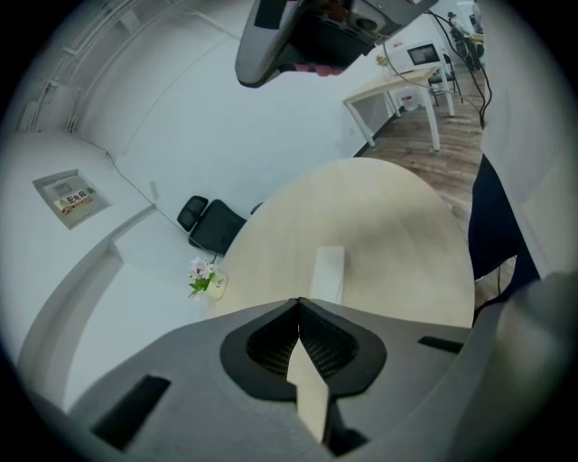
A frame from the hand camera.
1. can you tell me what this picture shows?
a fisheye view from a gripper over a round light wood table with a pale rectangular object on it, in a white-walled room with a black chair, a potted plant and a desk in the back.
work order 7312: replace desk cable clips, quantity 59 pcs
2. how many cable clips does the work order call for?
59 pcs
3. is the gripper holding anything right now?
no, its jaws don't seem to be holding anything.
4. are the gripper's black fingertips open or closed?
closed, or nearly so
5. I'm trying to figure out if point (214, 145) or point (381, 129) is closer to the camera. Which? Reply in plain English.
Between point (381, 129) and point (214, 145), the nearer to the camera turns out to be point (214, 145).
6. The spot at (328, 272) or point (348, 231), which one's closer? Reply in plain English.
Of point (348, 231) and the spot at (328, 272), the lower depth value goes to the spot at (328, 272).
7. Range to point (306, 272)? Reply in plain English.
The estimated depth of point (306, 272) from the camera is 31.4 centimeters.
